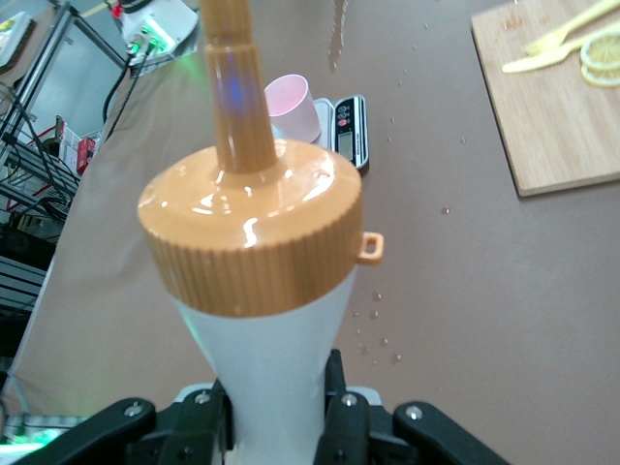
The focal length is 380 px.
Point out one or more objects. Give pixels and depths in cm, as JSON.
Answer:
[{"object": "whitish squeeze bottle", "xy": [262, 359], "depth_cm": 9.9}]

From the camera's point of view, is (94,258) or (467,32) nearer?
(467,32)

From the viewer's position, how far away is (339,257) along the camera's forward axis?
86 millimetres

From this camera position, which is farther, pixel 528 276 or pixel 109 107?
pixel 109 107

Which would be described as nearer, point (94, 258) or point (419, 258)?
point (419, 258)

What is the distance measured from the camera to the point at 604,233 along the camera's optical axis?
0.40m

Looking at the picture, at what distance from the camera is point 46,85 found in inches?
59.72

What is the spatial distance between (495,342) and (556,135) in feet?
0.86

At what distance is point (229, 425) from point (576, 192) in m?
0.47

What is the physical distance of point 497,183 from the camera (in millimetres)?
472

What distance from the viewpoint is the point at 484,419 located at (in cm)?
37.1

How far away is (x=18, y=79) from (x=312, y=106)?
1.50 metres

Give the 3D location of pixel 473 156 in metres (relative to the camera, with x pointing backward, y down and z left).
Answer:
(-0.501, -0.104, -0.216)

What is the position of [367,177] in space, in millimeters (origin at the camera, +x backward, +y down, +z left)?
(-557, -84, -82)

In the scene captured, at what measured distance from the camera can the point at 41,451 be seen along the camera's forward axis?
94 mm

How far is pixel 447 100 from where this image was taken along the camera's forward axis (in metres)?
0.56

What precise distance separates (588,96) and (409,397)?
42.0 cm

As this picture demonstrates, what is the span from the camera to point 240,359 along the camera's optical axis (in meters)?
0.10
